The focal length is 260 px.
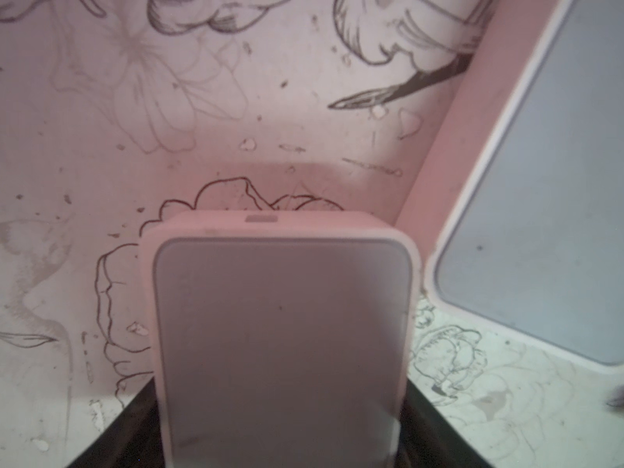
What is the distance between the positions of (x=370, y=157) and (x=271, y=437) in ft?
0.26

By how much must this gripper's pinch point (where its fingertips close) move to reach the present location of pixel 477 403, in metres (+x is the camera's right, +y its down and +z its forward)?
(0.075, 0.012, 0.017)

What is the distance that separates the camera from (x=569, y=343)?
80 millimetres

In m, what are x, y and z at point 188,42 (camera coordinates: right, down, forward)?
(-0.034, -0.049, 0.068)

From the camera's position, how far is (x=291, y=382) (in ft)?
0.23

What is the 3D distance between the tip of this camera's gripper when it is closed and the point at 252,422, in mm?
23

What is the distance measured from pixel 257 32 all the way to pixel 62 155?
0.07 m

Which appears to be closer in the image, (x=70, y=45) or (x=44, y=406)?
(x=70, y=45)

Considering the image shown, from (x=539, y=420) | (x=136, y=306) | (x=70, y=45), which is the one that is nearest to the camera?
(x=70, y=45)

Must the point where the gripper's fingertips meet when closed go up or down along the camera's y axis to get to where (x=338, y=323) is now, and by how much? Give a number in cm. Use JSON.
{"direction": "up", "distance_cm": 2.8}

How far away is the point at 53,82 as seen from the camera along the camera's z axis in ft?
0.21

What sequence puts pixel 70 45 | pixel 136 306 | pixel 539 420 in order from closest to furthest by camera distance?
pixel 70 45 < pixel 136 306 < pixel 539 420

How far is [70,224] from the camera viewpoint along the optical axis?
7.4cm

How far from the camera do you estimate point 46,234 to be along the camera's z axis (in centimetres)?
7.4

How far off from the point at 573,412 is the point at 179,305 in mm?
151

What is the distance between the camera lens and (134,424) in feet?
0.20

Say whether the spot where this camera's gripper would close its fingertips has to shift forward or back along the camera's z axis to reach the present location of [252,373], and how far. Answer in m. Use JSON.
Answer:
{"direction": "back", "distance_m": 0.026}

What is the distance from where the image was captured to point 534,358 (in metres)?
0.11

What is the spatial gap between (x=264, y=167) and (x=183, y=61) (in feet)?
0.12

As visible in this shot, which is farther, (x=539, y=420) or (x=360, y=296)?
(x=539, y=420)

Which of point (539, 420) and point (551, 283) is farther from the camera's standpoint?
point (539, 420)

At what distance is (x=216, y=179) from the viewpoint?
0.08 meters

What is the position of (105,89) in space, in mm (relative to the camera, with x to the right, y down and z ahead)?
(-59, -38, 67)

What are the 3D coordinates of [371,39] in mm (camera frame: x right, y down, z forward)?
(16, -50, 74)

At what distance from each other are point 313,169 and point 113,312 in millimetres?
81

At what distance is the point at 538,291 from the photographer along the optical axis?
0.245 feet

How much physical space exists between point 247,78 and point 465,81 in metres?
0.06
